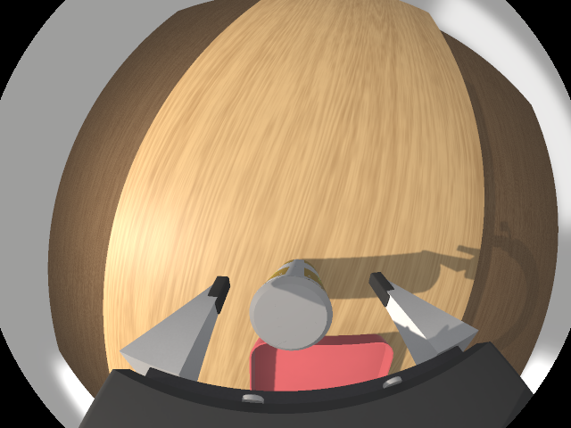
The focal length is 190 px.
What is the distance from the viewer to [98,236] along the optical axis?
1366 millimetres

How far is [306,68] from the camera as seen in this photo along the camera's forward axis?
28.9 centimetres

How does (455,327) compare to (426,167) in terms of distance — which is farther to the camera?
(426,167)

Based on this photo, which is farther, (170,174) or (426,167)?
(170,174)

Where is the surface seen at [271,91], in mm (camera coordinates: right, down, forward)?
(-24, -213, 285)

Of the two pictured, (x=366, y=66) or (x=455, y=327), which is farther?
(x=366, y=66)

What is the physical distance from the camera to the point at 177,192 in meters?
0.272

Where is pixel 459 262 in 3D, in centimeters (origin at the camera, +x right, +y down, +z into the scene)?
(27.9, 7.8, 21.1)

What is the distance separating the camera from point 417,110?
0.256m

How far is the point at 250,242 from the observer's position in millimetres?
249

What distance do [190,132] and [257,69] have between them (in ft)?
0.595

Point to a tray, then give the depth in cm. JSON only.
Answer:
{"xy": [319, 364], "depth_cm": 20.9}

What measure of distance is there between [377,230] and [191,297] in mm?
284

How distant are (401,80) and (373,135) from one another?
0.180 meters

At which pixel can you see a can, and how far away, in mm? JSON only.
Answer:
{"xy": [292, 308], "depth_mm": 105}

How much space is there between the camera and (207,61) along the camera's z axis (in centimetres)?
32.3

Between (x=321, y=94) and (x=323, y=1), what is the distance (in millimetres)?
539

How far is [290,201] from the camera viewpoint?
0.252m

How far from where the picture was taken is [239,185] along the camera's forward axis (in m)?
0.262
